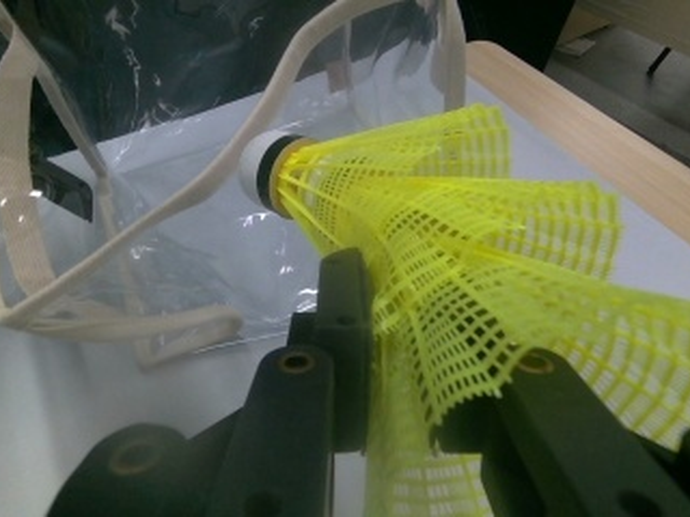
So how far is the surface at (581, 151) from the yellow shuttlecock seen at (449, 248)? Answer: 418 mm
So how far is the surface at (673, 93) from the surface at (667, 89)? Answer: 28 mm
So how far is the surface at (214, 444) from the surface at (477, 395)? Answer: 39 mm
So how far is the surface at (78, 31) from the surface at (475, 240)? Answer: 300 mm
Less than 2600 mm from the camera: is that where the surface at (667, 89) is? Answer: Yes
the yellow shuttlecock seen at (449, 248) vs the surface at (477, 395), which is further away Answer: The yellow shuttlecock seen at (449, 248)
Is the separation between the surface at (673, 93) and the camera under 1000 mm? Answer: No
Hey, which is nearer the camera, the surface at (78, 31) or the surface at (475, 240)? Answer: The surface at (475, 240)
